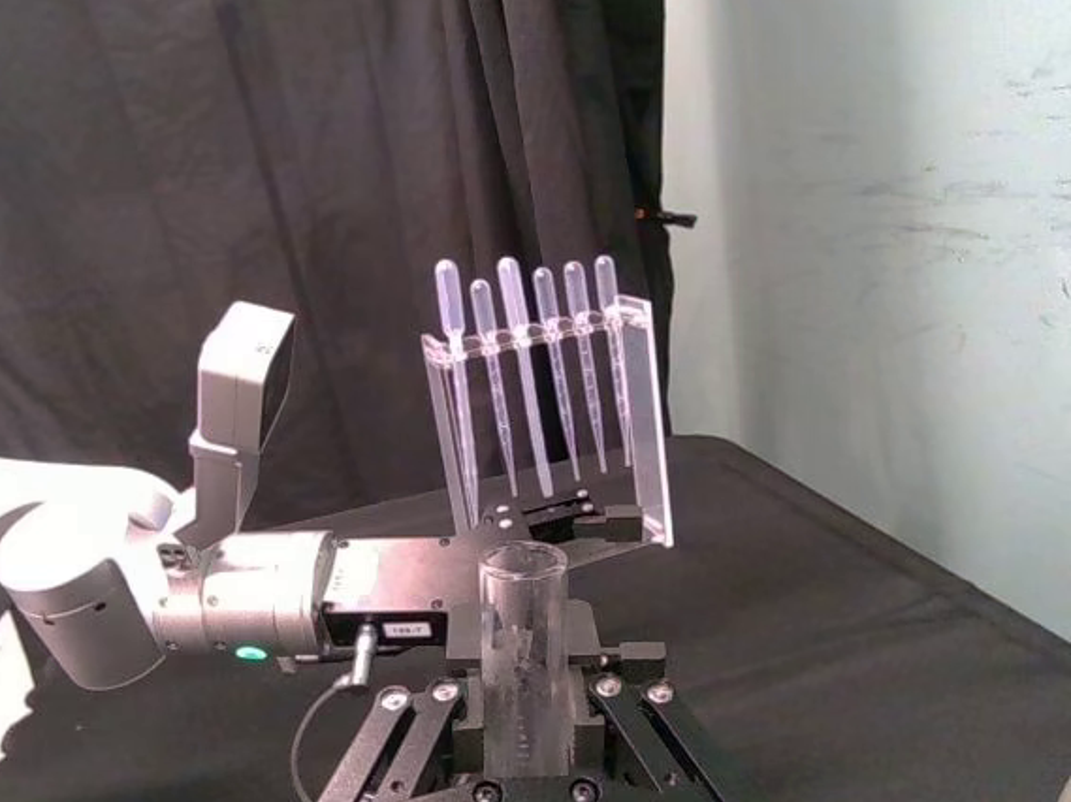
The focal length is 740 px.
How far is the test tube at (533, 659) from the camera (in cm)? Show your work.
True span: about 1.7 cm
Edges: (480, 661), (567, 658)
Apparent span = sqrt((567 - 480)^2 + (661 - 658)^2) = 87 px
Distance from the camera = focal length * true span / apparent span = 740 * 1.7 / 87 = 14.5 cm
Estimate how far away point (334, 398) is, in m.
1.221
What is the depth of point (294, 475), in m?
1.258
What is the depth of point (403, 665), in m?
0.485
